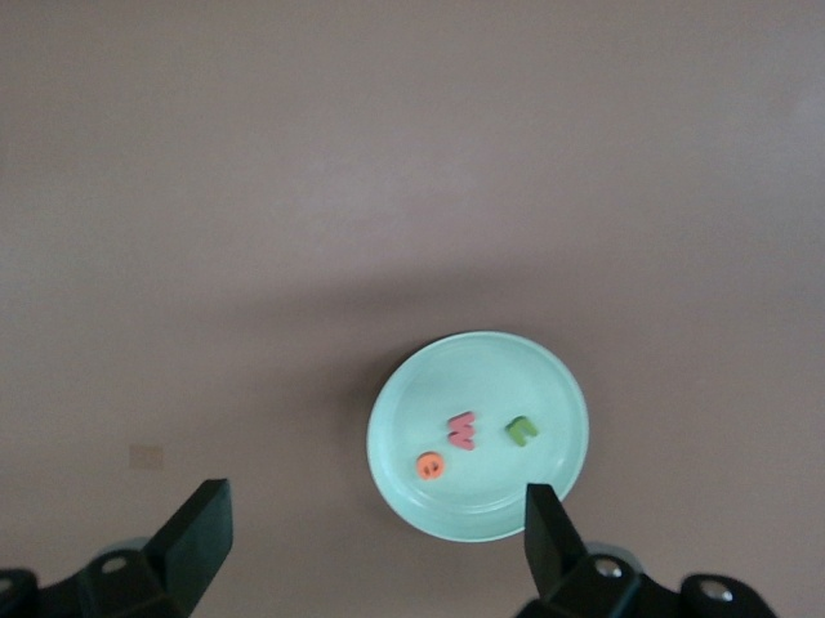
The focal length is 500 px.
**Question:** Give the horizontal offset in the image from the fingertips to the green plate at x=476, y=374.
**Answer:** Right by 0.069 m.

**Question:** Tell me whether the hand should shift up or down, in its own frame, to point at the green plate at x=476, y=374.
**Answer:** Down.

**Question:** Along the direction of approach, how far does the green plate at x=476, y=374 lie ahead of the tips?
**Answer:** Approximately 0.289 m.

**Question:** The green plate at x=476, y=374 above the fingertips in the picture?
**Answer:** Yes.

